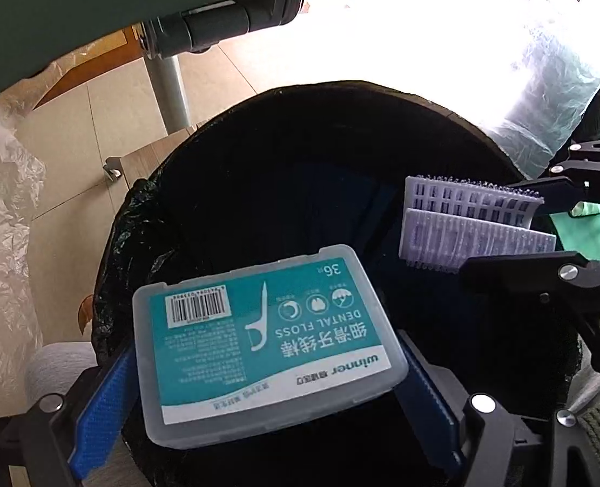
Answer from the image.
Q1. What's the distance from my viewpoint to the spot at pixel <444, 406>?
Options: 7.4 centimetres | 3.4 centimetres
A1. 7.4 centimetres

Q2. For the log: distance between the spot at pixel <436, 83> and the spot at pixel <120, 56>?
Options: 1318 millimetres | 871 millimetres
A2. 1318 millimetres

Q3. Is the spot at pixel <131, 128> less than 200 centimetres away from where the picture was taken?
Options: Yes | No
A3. Yes

